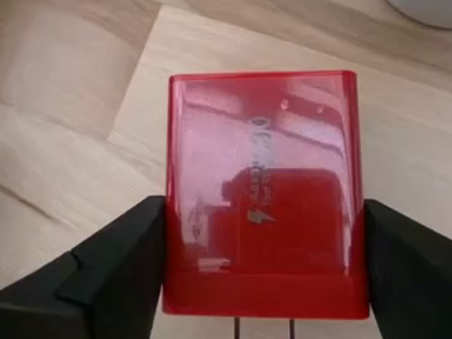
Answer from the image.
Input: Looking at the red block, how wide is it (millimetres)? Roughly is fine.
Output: 43 millimeters wide.
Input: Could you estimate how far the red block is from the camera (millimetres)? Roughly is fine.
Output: About 99 millimeters from the camera.
